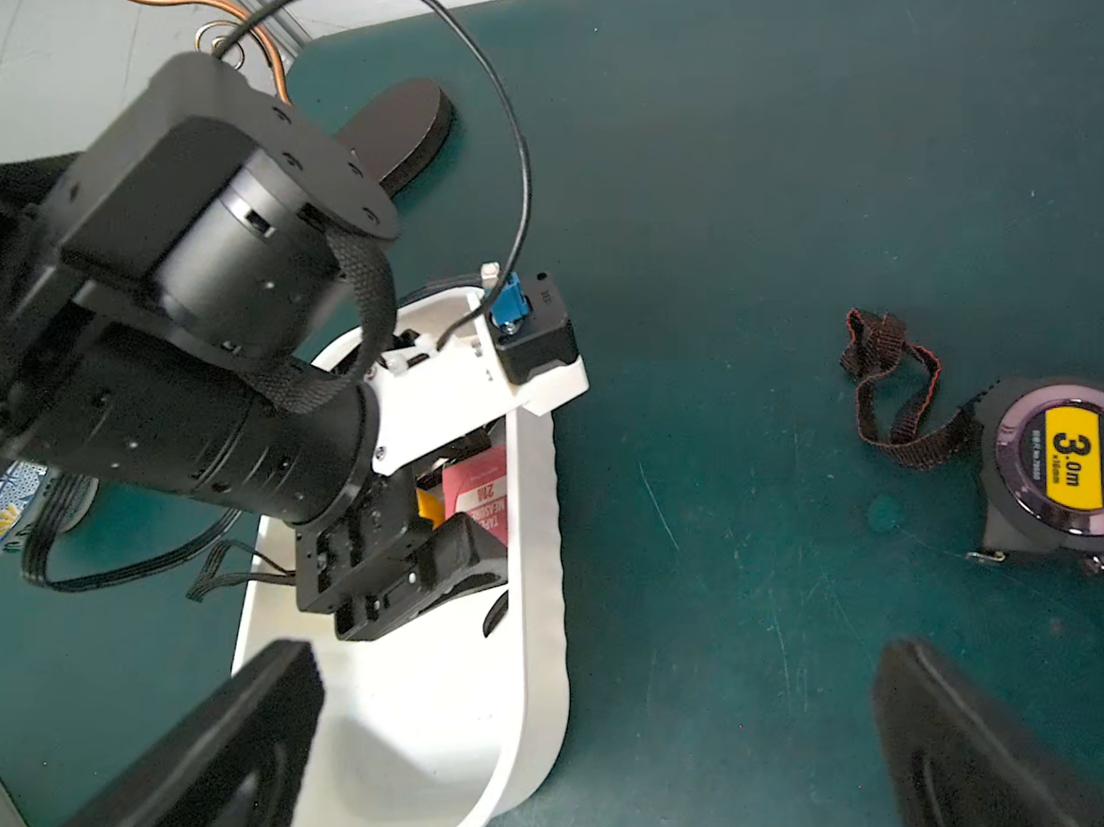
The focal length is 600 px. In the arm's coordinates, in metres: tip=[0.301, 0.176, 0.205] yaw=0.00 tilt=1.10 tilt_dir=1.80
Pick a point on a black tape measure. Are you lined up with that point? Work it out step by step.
Black tape measure: at (1071, 451)
Where the gripper would land if lowered vertically: (778, 738)
Gap right in the picture ≈ 0.123 m
Gap up in the picture ≈ 0.081 m
Picture right, in the arm's axes = (cos(yaw), sin(yaw)) = (cos(0.00), sin(0.00)) = (1.000, 0.000)
Picture up, in the arm's axes = (-sin(yaw), cos(yaw)) = (0.000, 1.000)
Move = gap right * picture right + gap up * picture up = 0.123 * (1.000, 0.000) + 0.081 * (0.000, 1.000) = (0.123, 0.081) m
Target = tip + move = (0.301, 0.176) + (0.123, 0.081) = (0.424, 0.257) m
Distance to move = sqrt(0.123^2 + 0.081^2) = 0.147 m
Lined up (within 0.02 m)? 0.147 >= 0.02, so no
